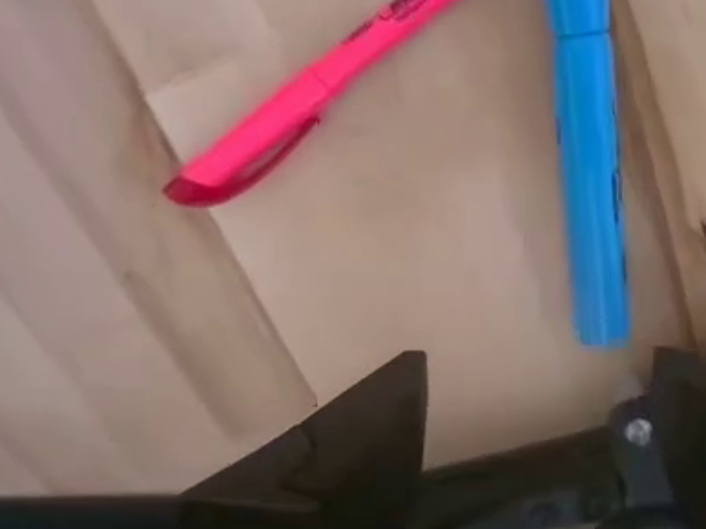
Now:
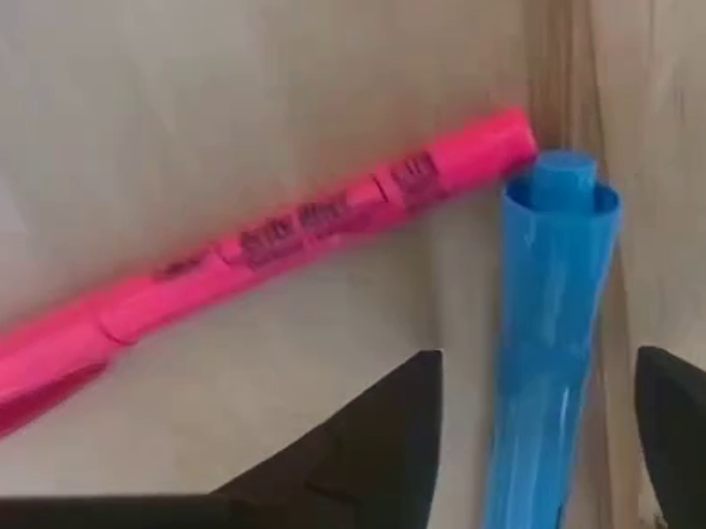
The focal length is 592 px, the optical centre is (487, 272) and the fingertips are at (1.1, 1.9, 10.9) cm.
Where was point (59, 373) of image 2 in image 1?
[299, 114]
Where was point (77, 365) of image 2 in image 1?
[308, 106]
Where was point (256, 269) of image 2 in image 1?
[402, 21]
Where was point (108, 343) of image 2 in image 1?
[323, 89]
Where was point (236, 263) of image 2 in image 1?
[390, 19]
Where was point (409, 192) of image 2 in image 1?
out of view
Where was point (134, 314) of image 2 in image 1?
[336, 67]
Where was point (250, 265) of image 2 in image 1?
[398, 19]
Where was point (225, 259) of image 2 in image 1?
[383, 18]
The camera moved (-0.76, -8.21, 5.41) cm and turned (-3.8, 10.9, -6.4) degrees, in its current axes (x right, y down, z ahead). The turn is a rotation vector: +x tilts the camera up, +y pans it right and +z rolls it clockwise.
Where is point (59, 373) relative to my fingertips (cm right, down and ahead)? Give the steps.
Match in image 1: (299, 114)
Lens distortion: small
With the camera's turn undone = (299, 114) rotated by (3.8, -10.9, 6.4) degrees = (183, 27)
Disparity in y = 27 − 373 = -346 px
Pixels from centre = 27 − 272 = -245 px
Depth = (focal length × move down − pixels from centre × move ahead) ÷ disparity = (592 × (-8.21) − (-245) × 5.41) ÷ (-346) = (-4860.32 − (-1325.45)) ÷ (-346) = -3534.87 ÷ (-346) = 10.2 cm
Right of the camera = (x − centre x) × depth ÷ focal length = (59 − 487) × 10.2 ÷ 592 = -7.4 cm
Down from the camera = (y − centre y) × depth ÷ focal length = (373 − 272) × 10.2 ÷ 592 = 1.7 cm
From the fingertips = (right, down, depth) − fingertips = (-7.4, 1.7, 10.2) − (1.1, 1.9, 10.9) = (-8.5, -0.2, -0.7) cm
Would closing now pinch that exact spot? no
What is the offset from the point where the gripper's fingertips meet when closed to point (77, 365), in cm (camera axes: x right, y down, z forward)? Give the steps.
Match in image 1: (308, 106)
Lens distortion: small
With the camera's turn undone = (308, 106) rotated by (3.8, -10.9, 6.4) degrees = (195, 20)
Disparity in y = 20 − 365 = -345 px
Pixels from centre = 20 − 272 = -252 px
Depth = (focal length × move down − pixels from centre × move ahead) ÷ disparity = (592 × (-8.21) − (-252) × 5.41) ÷ (-345) = (-4860.32 − (-1363.32)) ÷ (-345) = -3497 ÷ (-345) = 10.1 cm
Right of the camera = (x − centre x) × depth ÷ focal length = (77 − 487) × 10.1 ÷ 592 = -7.0 cm
Down from the camera = (y − centre y) × depth ÷ focal length = (365 − 272) × 10.1 ÷ 592 = 1.6 cm
From the fingertips = (right, down, depth) − fingertips = (-7.0, 1.6, 10.1) − (1.1, 1.9, 10.9) = (-8.1, -0.3, -0.8) cm
Would closing now pinch that exact spot? no
